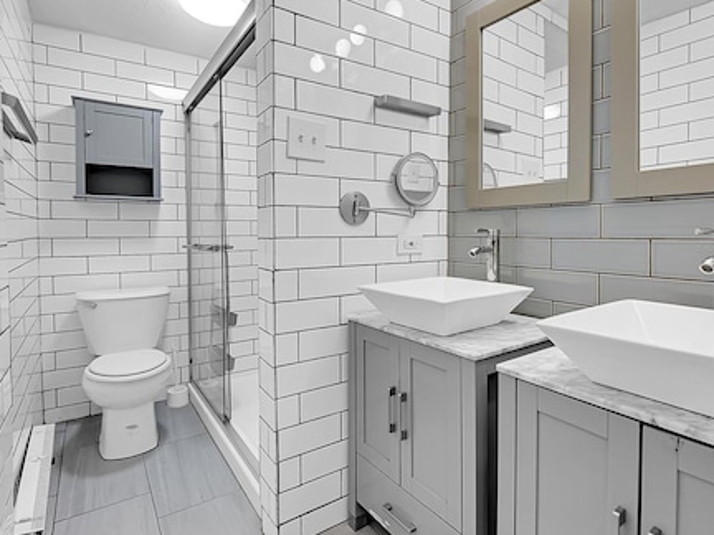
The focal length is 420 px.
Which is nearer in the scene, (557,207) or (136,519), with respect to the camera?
(557,207)

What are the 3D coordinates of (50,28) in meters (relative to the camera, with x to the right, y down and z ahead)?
(-1.84, -1.46, 2.69)

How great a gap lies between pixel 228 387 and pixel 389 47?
200 centimetres

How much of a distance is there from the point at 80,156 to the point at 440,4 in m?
2.26

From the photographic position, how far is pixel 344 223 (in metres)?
1.73

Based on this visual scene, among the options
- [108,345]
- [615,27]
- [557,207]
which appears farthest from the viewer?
[108,345]

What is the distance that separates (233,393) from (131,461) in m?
0.56

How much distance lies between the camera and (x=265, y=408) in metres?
1.72

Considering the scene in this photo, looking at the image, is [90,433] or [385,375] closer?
[385,375]

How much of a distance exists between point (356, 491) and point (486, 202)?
131cm

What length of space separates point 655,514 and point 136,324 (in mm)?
2713

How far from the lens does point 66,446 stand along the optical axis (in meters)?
2.57

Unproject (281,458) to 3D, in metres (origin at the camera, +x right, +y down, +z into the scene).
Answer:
(-0.26, 0.70, 1.65)

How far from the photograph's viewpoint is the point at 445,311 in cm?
128

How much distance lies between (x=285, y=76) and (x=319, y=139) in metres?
0.25

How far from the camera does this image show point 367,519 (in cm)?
177

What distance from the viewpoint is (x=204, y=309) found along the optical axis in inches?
116

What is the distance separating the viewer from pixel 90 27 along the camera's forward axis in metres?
2.69

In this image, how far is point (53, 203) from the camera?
2761 millimetres

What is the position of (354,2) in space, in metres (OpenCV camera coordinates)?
(0.00, -1.09, 1.67)

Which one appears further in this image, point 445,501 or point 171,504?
point 171,504

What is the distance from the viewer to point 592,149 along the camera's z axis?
1.37 m

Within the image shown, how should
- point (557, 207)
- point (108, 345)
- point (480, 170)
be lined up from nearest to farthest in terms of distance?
point (557, 207), point (480, 170), point (108, 345)
